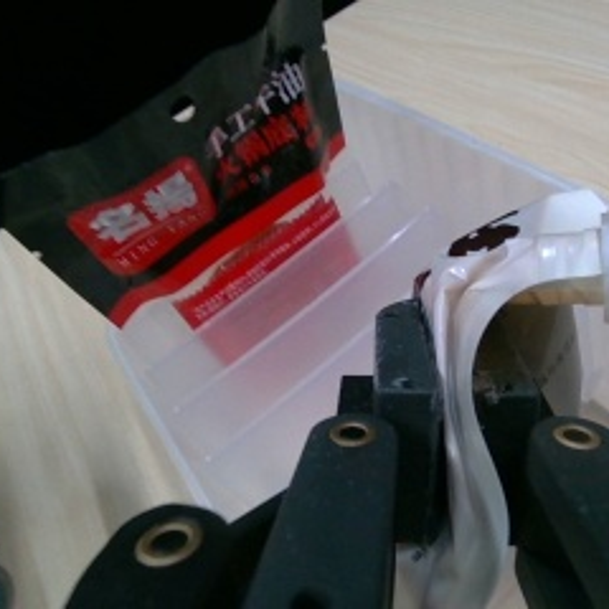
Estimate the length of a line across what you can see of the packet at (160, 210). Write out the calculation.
Real size ≈ 11.2 cm
Opposite edges: (60, 274), (335, 102)
Size in the image = √((335 - 60)² + (274 - 102)²) = 324 px
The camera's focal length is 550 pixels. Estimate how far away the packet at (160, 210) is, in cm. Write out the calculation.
Distance from the camera = focal length · real size / size in the image = 550 · 11.2 / 324 = 19.0 cm
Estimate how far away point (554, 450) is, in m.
0.066
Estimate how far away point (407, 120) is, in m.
0.210
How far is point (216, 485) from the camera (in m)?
0.189
